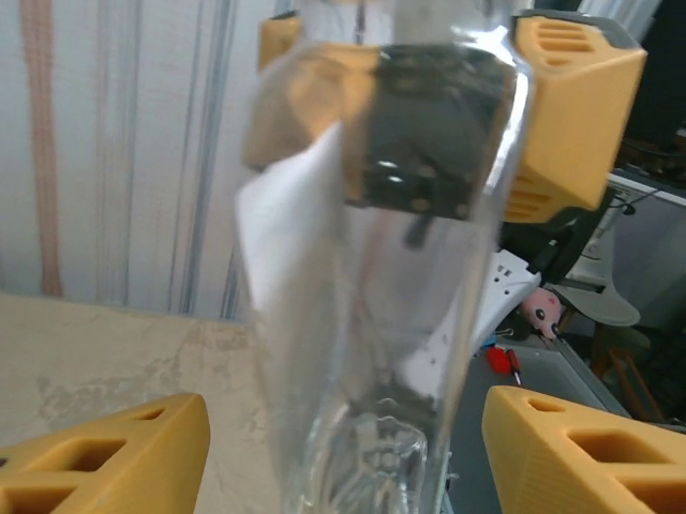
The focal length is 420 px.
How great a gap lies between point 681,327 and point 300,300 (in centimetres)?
304.2

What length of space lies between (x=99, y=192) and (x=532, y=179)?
69.5cm

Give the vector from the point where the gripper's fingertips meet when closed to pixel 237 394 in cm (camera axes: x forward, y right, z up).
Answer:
(49.4, -14.4, -16.4)

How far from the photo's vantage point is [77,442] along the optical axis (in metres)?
0.07

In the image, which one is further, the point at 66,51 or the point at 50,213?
the point at 50,213

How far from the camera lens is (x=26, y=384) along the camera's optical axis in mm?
511

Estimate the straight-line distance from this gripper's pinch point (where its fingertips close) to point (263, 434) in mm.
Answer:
503

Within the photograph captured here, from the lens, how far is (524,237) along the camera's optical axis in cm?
47.6

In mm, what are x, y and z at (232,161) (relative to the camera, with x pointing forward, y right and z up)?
(647, -165, 144)

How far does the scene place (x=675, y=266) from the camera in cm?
216.5

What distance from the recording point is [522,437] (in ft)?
0.25

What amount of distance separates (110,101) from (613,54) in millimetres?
647

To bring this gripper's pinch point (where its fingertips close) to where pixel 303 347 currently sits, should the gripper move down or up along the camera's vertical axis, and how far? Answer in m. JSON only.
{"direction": "up", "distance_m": 0.019}

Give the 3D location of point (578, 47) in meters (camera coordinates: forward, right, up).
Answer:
(0.093, 0.054, 0.047)

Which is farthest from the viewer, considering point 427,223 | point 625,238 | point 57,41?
point 625,238

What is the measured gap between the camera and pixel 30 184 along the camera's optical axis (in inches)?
24.44

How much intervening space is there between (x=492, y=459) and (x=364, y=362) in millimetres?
46

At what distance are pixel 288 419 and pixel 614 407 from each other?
3.037ft

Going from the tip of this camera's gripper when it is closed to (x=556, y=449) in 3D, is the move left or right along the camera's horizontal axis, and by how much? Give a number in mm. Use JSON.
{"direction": "right", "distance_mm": 33}

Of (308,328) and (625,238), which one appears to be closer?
(308,328)

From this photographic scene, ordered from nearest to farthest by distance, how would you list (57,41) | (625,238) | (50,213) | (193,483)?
(193,483)
(57,41)
(50,213)
(625,238)

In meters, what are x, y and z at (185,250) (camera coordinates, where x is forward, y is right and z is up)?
(0.709, -0.259, 0.007)

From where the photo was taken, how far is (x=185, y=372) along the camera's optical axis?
596mm

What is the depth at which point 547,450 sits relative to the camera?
66 millimetres

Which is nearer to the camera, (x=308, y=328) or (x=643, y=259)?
(x=308, y=328)

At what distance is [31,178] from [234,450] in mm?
496

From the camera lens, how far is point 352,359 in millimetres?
69
